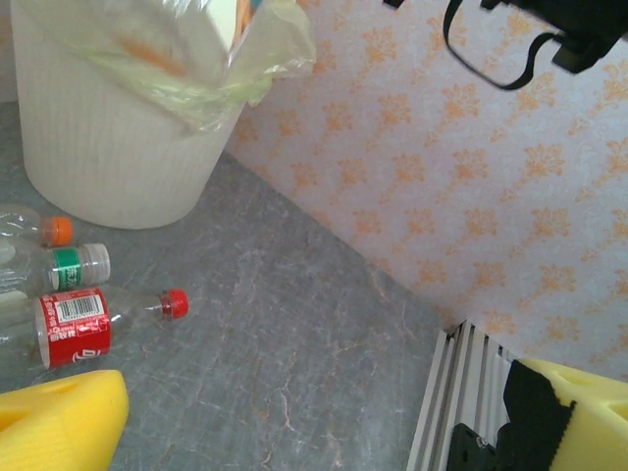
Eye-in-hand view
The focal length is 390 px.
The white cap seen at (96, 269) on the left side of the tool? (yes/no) yes
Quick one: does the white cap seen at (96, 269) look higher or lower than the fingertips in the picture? In the picture, the white cap seen at (96, 269) appears higher than the fingertips.
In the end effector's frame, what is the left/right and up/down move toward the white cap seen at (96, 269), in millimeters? You'd move 215 millimeters left and 122 millimeters down.
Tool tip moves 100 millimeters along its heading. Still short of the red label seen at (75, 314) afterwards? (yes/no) yes
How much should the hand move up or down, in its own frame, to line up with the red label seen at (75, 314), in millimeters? Move the gripper 123 millimeters down.
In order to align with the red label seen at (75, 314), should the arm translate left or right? Going by the photo, left.
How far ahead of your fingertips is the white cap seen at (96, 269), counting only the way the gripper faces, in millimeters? Around 254 millimeters to go.
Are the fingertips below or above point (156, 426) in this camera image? In the camera image, the fingertips are above point (156, 426).
